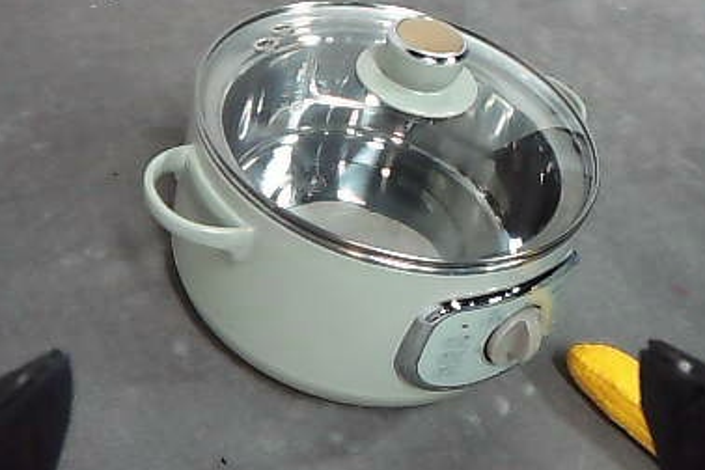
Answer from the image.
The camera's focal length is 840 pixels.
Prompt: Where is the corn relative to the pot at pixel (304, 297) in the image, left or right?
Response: right

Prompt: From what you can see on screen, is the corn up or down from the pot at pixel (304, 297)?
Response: down

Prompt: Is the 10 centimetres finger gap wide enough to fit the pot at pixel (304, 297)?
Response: No.

